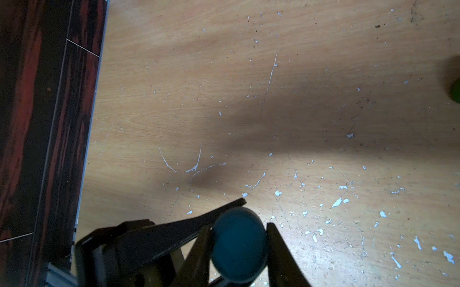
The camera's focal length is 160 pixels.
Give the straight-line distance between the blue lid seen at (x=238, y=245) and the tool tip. 0.5 inches
